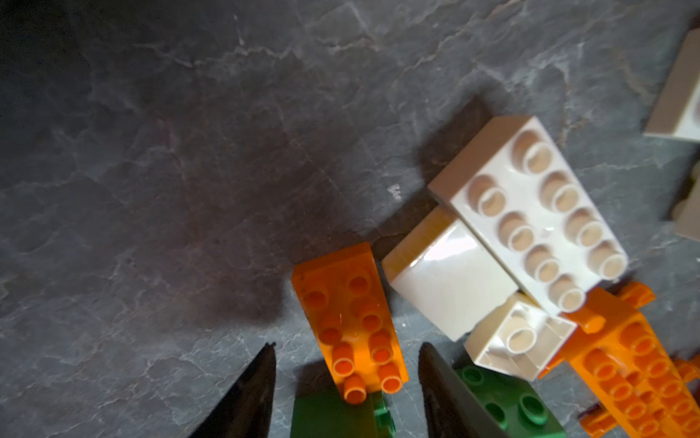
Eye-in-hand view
1. Which one is closer up, the counter at <152, 170> or the green brick at <332, 415>?
(A) the green brick
(B) the counter
B
2. From the camera's point of view, which is nearer: the point at <244, 56> or the point at <160, 357>?
(A) the point at <244, 56>
(B) the point at <160, 357>
A
3. Find which of the small orange brick at <350, 322> and the point at <466, 417> lies farther from the camera.
(A) the point at <466, 417>
(B) the small orange brick at <350, 322>
B
4. Camera distance of the point at <129, 173>?
(A) 12.3 cm
(B) 26.2 cm
(C) 8.4 cm
(D) 17.9 cm
C
5. camera to the point at <275, 220> distance pls
(A) 9.3 cm
(B) 15.3 cm
(C) 25.3 cm
A
6. is the camera less than 5 cm away from the point at <121, 334>
(A) No
(B) Yes
A
7. Quick one: depth of the point at <143, 390>?
(A) 11.4 cm
(B) 21.0 cm
A
